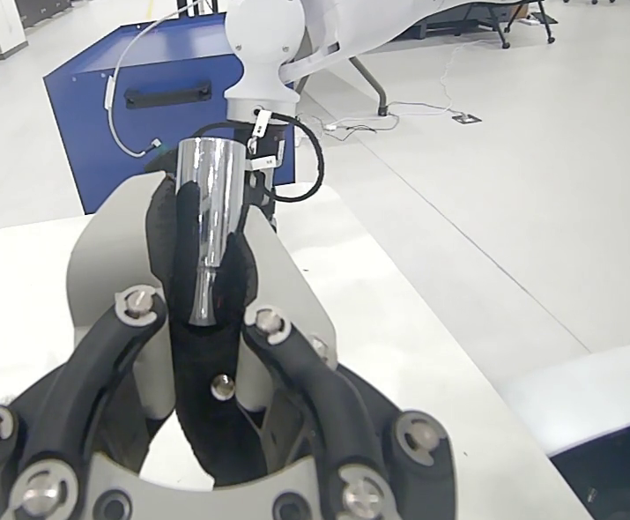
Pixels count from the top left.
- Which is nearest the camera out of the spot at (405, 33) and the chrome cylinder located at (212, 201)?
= chrome cylinder located at (212, 201)
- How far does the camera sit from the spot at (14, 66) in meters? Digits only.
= 4.38
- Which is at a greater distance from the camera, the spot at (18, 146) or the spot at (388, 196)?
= spot at (18, 146)
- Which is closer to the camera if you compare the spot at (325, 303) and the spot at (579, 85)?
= spot at (325, 303)
